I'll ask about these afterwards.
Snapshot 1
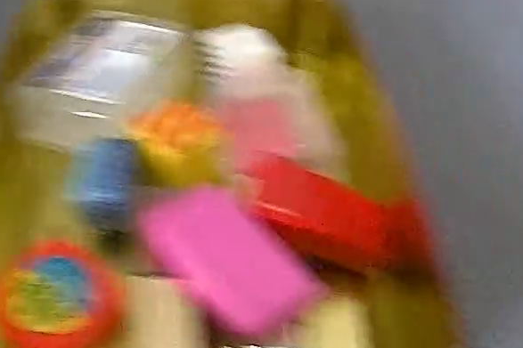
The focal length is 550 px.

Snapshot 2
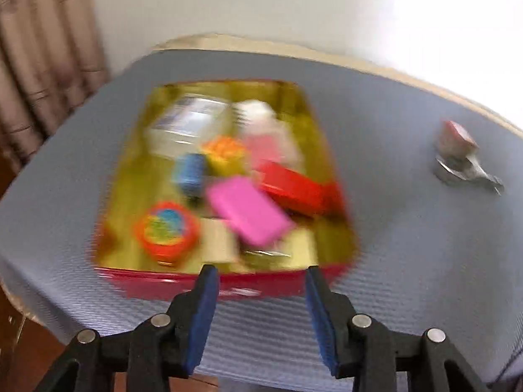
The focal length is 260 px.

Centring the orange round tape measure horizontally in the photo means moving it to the right.
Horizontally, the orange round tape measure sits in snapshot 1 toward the left.
